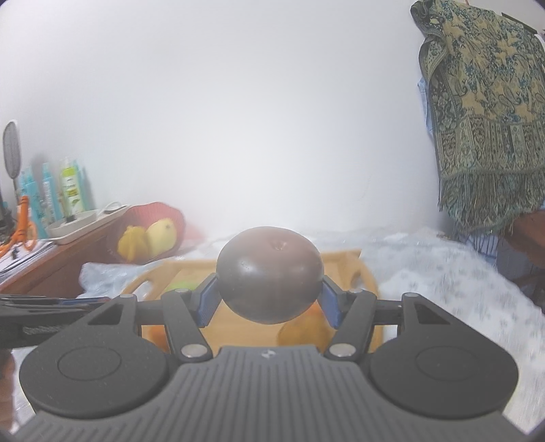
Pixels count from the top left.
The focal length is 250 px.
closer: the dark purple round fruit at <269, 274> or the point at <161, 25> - the dark purple round fruit at <269, 274>
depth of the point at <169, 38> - 57 cm
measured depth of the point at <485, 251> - 47 cm
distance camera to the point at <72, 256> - 45 cm
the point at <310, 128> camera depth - 62 cm
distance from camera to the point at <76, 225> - 50 cm
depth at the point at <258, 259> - 12 cm
